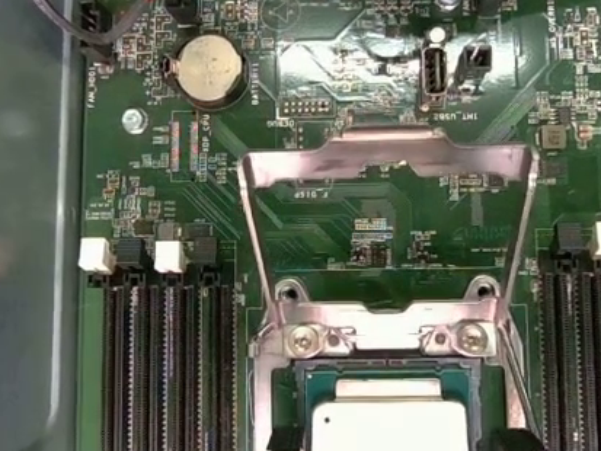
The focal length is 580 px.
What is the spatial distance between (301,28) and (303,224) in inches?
2.32

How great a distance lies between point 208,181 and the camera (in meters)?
0.173

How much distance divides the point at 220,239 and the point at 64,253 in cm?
4.4

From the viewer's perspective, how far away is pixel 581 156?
159 mm

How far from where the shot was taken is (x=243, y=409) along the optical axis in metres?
0.167

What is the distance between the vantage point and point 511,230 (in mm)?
161

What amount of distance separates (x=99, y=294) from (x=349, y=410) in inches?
3.11

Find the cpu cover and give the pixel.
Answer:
(386, 154)

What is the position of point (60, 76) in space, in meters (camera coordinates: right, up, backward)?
(-0.070, 0.044, -0.173)

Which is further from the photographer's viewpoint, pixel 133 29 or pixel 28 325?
pixel 133 29

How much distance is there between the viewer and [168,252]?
6.10 inches

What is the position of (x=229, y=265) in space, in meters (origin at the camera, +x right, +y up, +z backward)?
(-0.020, -0.011, -0.171)

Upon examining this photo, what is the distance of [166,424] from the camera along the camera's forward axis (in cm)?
16.9

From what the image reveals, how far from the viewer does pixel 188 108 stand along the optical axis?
175 mm

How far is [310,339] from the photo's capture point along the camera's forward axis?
0.161 m

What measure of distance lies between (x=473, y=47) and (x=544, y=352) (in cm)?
8.7
